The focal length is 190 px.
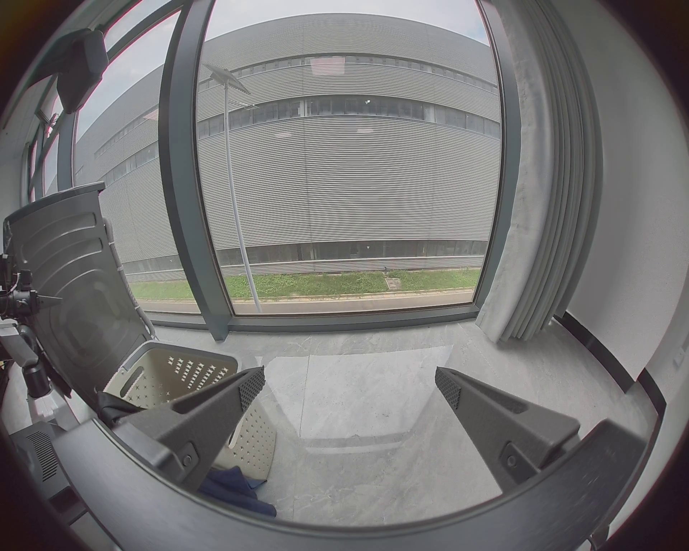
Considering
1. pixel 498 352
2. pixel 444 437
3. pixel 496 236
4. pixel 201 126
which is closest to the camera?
pixel 444 437

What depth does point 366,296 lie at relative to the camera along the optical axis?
952mm

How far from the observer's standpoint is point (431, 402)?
55.2 cm

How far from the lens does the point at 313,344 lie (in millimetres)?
846

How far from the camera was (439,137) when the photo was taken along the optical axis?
627 millimetres

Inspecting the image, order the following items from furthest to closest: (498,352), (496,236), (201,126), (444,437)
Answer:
(496,236) → (498,352) → (201,126) → (444,437)

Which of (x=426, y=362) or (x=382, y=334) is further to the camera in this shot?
(x=382, y=334)

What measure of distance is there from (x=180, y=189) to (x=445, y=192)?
1114 millimetres

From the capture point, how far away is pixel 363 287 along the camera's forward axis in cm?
92.6

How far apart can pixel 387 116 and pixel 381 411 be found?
1090 millimetres

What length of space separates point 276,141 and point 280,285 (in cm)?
64.4

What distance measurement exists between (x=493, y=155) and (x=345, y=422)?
4.184 ft

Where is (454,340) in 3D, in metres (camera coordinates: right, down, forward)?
(0.539, 0.325, 0.809)

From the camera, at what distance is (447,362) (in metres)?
0.700

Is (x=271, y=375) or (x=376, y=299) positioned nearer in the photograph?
(x=271, y=375)

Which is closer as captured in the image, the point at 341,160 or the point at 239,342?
the point at 341,160

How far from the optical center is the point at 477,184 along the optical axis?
71.7cm

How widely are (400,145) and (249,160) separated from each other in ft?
2.017

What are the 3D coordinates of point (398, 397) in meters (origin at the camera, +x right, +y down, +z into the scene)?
(0.196, 0.442, 0.587)

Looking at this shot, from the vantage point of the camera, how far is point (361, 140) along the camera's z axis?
634 millimetres

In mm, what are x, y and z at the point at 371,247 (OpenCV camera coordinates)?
(123, -121, 836)

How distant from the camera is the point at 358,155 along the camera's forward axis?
2.171 feet

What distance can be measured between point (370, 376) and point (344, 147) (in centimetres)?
90.3
